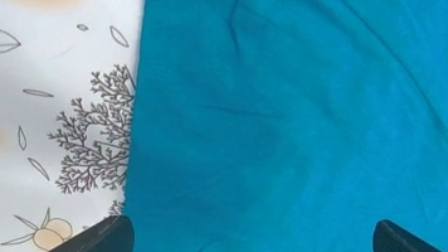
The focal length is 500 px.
From the end effector fingertips to the teal fabric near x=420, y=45 it is 9 centimetres.
